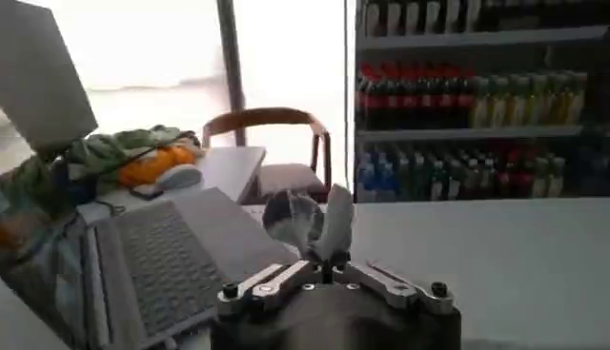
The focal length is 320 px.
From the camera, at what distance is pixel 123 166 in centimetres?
75.8

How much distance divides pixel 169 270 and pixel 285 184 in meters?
0.999

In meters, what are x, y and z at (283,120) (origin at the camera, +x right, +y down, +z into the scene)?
(-0.119, -0.312, 1.672)

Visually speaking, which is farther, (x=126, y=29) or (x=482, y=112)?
(x=126, y=29)

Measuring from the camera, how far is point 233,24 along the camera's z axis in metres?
1.741

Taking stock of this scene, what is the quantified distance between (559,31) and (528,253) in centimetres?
110.1

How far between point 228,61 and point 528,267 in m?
1.763

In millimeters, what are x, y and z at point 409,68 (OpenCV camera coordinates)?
(427, -455, 1294)

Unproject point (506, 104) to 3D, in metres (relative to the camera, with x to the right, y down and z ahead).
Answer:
(0.801, -0.299, 1.246)

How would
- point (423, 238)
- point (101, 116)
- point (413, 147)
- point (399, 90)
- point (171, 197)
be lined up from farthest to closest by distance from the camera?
point (101, 116), point (413, 147), point (399, 90), point (171, 197), point (423, 238)

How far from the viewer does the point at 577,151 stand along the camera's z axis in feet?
4.339

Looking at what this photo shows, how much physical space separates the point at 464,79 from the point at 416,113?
21.6 centimetres

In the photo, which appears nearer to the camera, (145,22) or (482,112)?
(482,112)

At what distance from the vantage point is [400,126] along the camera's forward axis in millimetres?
1301

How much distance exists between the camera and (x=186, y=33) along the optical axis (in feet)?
5.831

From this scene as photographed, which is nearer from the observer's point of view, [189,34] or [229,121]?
[229,121]

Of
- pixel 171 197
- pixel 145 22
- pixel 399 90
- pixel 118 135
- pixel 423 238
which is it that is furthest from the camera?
pixel 145 22

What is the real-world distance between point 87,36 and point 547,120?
2393 mm

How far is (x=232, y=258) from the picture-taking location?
460 millimetres

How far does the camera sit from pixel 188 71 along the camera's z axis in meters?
1.859

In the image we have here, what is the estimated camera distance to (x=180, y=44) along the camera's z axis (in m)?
1.802

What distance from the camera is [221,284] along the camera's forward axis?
0.407m

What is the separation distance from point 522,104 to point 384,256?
3.774 ft
